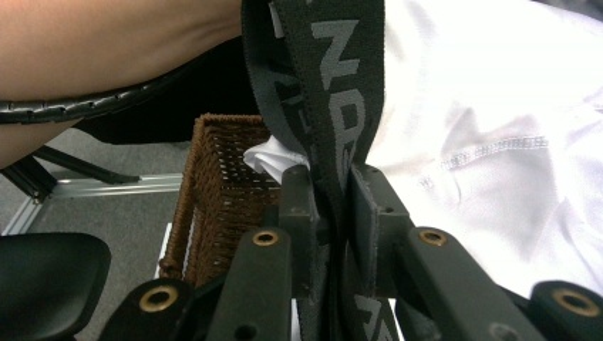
The estimated depth of pixel [280, 307] from the camera is 2 inches.
The vector from pixel [280, 307] to pixel [236, 188] has a length of 15 inches.
Of pixel [185, 144] and pixel [276, 196], nearest the camera position is pixel [276, 196].
Pixel [488, 171] appears at a camera distance of 8 inches.
